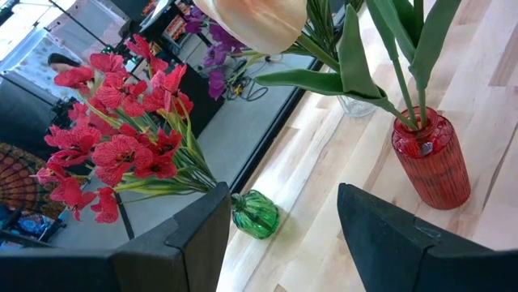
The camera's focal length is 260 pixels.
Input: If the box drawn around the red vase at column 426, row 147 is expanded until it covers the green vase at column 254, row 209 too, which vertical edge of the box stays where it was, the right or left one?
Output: right
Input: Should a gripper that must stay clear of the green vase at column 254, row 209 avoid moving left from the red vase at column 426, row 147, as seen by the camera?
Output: yes
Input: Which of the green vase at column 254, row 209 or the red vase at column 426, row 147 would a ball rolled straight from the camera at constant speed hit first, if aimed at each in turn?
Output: the red vase
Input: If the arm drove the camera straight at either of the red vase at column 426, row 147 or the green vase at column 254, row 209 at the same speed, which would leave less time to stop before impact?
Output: the red vase
